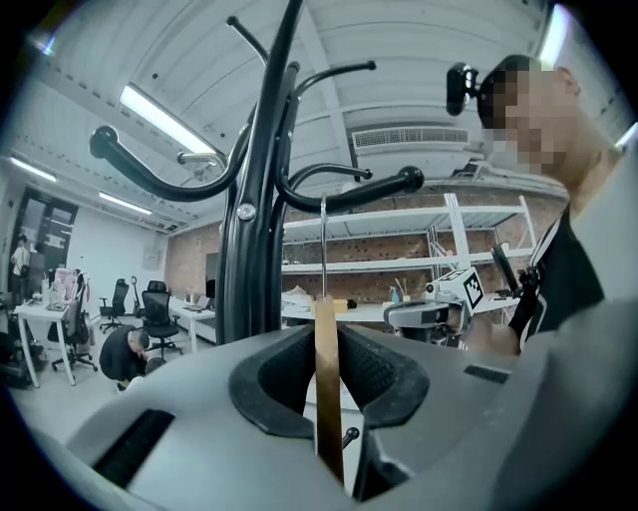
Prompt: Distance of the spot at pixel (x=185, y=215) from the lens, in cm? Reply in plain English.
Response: The range from the camera to the spot at pixel (x=185, y=215) is 306 centimeters.

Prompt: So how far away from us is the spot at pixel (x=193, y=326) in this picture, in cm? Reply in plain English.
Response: Looking through the camera, the spot at pixel (x=193, y=326) is about 168 centimeters away.

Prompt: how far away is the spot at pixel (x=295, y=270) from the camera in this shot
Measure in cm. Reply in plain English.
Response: The spot at pixel (x=295, y=270) lies at roughly 134 centimeters from the camera.

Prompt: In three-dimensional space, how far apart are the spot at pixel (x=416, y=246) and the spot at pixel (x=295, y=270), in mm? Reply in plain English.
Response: Measured in 3D, the distance from the spot at pixel (x=416, y=246) to the spot at pixel (x=295, y=270) is 1437 millimeters.

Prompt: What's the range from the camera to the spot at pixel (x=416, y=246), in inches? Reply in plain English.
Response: The spot at pixel (x=416, y=246) has a depth from the camera of 65 inches.

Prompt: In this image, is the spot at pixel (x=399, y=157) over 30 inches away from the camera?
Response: yes

